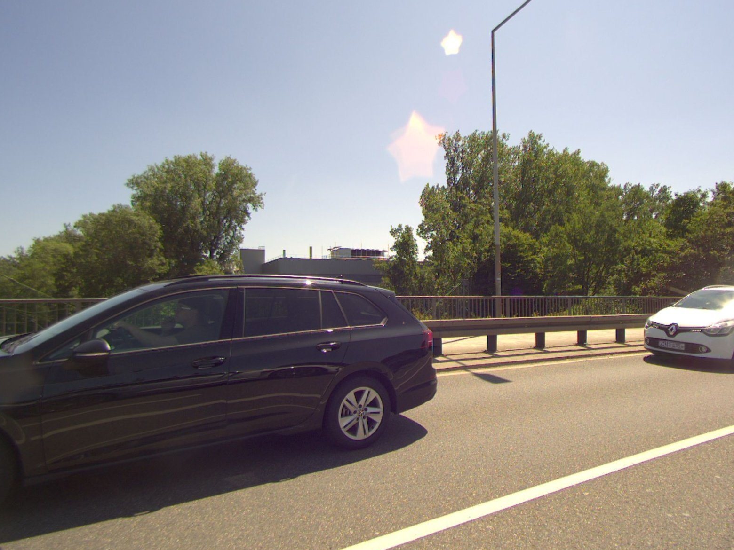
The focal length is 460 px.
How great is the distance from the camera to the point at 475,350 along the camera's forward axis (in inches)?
339

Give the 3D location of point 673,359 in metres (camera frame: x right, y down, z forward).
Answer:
(5.81, 1.54, 8.40)

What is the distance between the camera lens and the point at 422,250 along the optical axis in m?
42.8

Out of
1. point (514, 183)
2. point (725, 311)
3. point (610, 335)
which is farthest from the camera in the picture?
point (514, 183)

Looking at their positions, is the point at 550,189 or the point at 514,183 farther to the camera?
the point at 550,189

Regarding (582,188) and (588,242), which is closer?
(588,242)

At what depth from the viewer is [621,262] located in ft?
124

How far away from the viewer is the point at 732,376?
22.1 feet

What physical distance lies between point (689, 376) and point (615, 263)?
34.7 m

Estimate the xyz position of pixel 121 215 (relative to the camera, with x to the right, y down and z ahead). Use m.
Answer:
(-37.38, -8.77, 73.68)

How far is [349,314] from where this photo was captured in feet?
14.2

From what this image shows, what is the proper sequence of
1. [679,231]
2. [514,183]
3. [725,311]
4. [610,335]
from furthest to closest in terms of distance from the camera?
[514,183]
[679,231]
[610,335]
[725,311]

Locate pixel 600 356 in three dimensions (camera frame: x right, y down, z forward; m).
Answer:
(4.48, 1.50, 8.56)

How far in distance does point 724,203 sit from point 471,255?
22576mm

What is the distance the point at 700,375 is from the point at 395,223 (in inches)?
1525

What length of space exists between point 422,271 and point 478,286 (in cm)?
843

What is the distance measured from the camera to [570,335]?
36.3ft

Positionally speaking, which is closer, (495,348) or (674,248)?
(495,348)

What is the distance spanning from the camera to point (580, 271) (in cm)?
4440

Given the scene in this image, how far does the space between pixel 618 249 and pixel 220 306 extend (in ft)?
145

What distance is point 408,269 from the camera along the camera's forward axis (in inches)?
1733

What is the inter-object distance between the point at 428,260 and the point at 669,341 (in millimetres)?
35699

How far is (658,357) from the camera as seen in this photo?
8588mm
